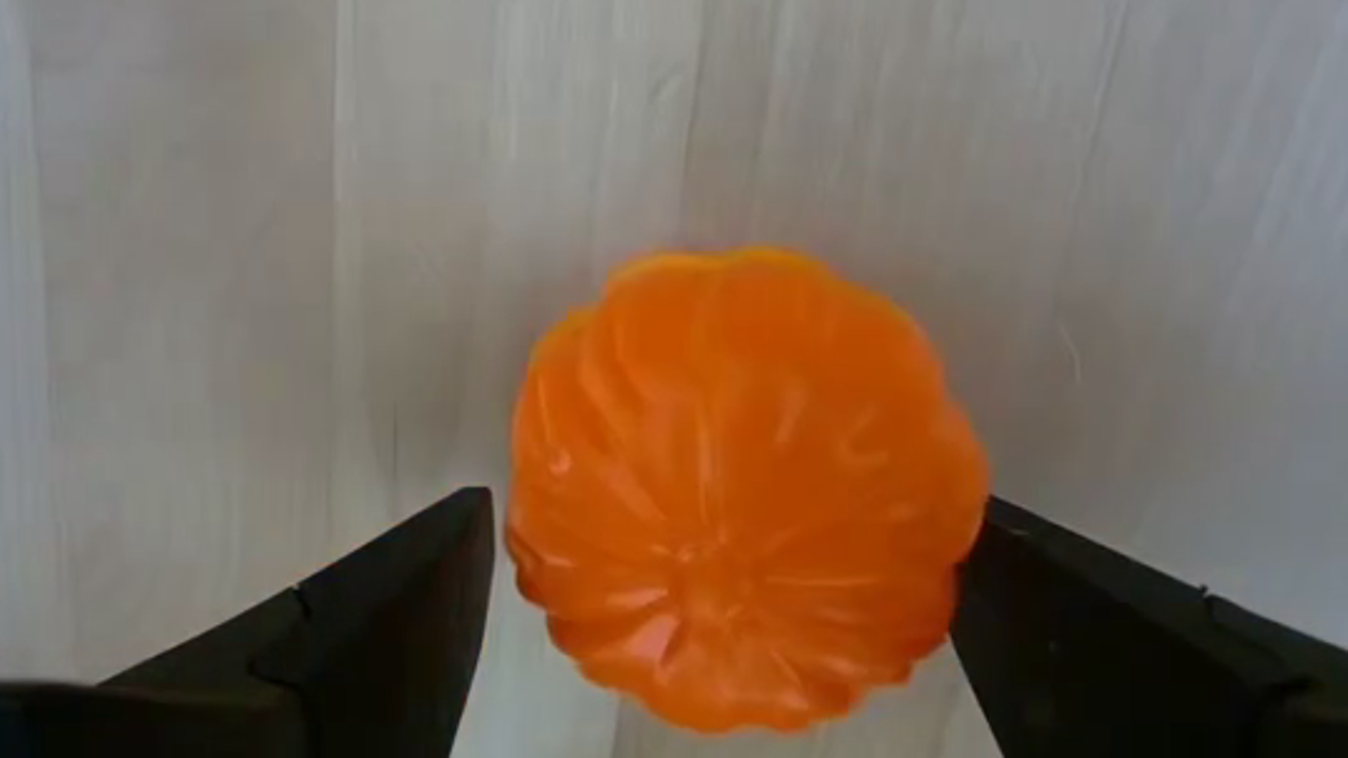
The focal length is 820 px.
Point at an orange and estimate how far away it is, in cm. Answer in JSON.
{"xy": [749, 463], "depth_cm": 8.1}
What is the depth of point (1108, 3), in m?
0.084
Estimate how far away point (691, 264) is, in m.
0.088
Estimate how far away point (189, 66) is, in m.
0.102
